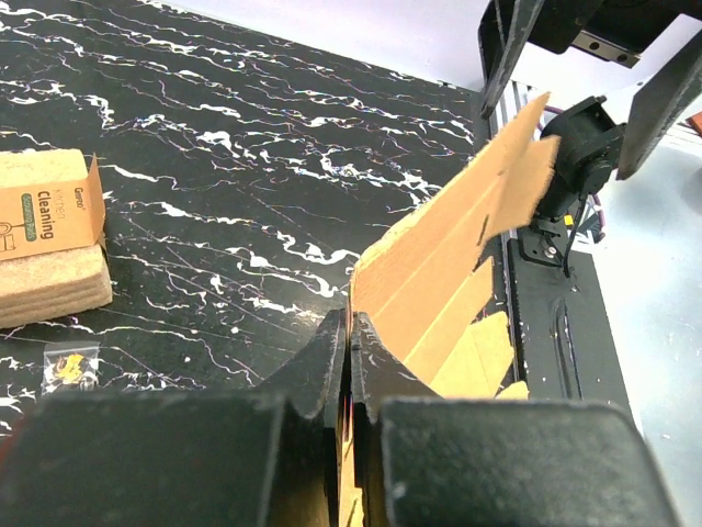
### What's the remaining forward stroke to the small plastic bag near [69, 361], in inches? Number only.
3.2

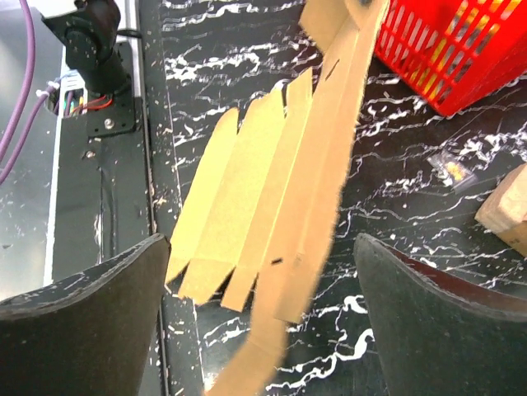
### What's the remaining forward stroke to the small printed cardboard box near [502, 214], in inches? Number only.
5.8

